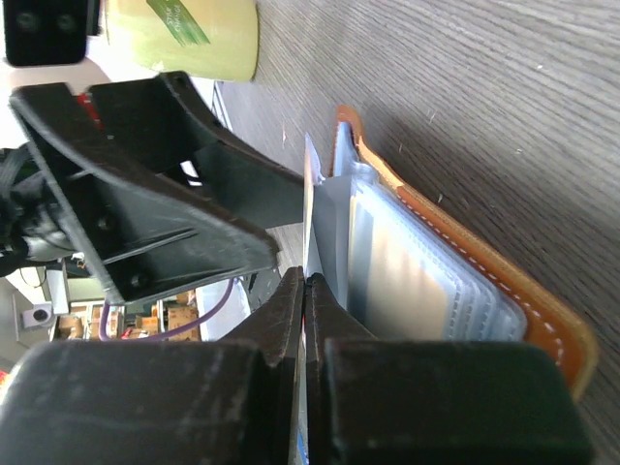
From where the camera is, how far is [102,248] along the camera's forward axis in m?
0.160

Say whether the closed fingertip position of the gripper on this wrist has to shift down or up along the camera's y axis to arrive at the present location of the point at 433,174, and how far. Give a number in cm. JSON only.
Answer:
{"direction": "up", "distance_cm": 4.0}

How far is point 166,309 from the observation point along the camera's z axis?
169.31 inches

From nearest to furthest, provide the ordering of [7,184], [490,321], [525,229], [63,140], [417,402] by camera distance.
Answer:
1. [417,402]
2. [490,321]
3. [525,229]
4. [63,140]
5. [7,184]

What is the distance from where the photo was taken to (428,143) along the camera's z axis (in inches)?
5.91

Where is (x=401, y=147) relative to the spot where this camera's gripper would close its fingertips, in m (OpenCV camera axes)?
(0.042, -0.055, 0.017)

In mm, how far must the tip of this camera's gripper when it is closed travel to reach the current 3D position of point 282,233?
178

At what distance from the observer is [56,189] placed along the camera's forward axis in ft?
0.501

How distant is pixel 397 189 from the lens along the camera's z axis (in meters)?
0.129

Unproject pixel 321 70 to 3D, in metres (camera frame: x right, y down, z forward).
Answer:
(0.006, -0.105, 0.245)

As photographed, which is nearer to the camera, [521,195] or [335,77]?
[521,195]

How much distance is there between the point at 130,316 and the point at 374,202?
4.724 metres

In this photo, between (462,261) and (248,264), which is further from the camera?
(248,264)

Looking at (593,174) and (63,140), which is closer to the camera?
(593,174)

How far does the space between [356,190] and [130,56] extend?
325 millimetres

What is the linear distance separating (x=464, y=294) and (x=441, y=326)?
0.52 inches

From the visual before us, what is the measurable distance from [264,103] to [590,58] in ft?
1.011

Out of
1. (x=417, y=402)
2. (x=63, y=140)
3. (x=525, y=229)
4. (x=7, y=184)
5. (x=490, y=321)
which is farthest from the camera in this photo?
(x=7, y=184)

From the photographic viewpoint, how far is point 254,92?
15.84 inches

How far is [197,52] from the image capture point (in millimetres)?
365

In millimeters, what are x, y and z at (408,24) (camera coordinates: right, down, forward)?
(41, -88, 160)

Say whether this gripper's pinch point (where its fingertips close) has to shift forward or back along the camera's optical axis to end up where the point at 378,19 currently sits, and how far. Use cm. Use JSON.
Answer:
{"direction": "forward", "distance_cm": 3.2}

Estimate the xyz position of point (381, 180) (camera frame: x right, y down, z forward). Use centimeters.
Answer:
(2.5, -1.8, 13.6)

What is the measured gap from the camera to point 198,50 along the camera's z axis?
1.196ft

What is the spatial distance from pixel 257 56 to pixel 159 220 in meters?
0.286

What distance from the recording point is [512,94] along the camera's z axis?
4.48 inches

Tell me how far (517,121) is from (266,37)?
30.4cm
